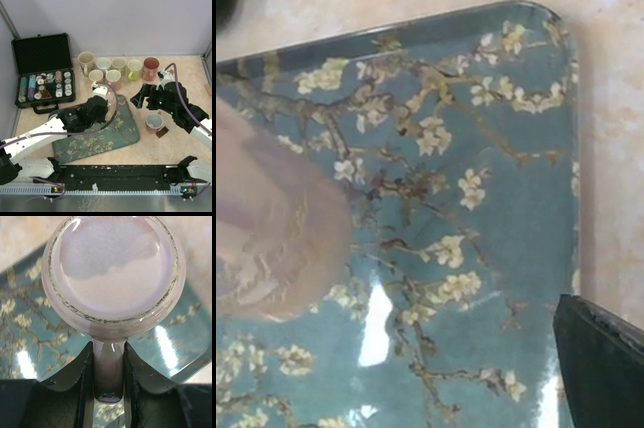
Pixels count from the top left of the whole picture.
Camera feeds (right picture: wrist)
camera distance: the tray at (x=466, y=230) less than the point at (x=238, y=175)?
no
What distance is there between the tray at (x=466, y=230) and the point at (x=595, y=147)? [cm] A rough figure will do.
9 cm
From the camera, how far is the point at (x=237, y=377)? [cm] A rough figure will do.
44 cm
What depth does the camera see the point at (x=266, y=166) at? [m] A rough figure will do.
0.25 m
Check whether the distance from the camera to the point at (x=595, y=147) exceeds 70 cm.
no
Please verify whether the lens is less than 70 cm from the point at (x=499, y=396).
yes
